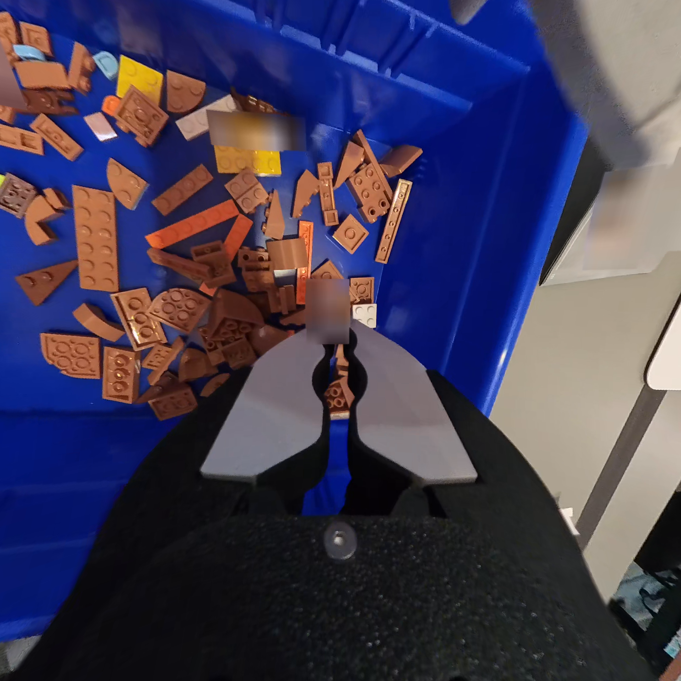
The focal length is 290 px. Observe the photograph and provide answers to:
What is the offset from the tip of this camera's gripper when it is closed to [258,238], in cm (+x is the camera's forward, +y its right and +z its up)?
(2.2, -4.7, 5.1)

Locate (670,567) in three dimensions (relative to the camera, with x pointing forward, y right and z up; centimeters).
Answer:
(143.5, 165.8, -113.9)

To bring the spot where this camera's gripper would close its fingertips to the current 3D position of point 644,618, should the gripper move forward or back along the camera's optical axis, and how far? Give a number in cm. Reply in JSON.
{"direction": "forward", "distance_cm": 284.4}

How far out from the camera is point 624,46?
29 millimetres

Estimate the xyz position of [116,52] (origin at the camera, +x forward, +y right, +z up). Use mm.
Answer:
(125, -99, 127)

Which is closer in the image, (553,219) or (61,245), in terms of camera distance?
(553,219)

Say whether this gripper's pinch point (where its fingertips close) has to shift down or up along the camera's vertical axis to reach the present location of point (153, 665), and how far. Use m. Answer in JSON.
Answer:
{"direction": "down", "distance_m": 0.051}

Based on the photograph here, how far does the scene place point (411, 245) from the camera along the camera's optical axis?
166 mm

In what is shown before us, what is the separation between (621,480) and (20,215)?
607 mm

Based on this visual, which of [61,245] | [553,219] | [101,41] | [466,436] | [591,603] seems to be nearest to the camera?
[591,603]

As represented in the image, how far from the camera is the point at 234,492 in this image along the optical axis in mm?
61

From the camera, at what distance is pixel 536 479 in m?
0.064

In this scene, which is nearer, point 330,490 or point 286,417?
point 286,417

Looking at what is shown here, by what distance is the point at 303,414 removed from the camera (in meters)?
0.079

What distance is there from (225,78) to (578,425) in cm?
41.2

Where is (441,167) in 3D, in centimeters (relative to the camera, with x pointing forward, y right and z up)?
(14.7, 5.2, 8.9)

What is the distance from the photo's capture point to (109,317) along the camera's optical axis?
0.157 metres

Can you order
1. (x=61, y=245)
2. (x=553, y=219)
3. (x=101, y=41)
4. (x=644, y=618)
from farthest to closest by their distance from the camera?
(x=644, y=618) > (x=61, y=245) > (x=101, y=41) > (x=553, y=219)

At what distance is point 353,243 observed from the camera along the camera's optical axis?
0.174 m

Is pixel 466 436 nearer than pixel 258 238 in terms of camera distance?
Yes

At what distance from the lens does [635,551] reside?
448 mm

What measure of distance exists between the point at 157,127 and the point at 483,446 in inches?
7.32

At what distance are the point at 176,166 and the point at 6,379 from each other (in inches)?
5.75

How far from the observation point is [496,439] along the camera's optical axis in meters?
0.073

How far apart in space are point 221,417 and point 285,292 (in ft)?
0.355

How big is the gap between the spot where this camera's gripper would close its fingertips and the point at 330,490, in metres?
0.096

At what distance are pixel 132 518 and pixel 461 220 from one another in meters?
0.152
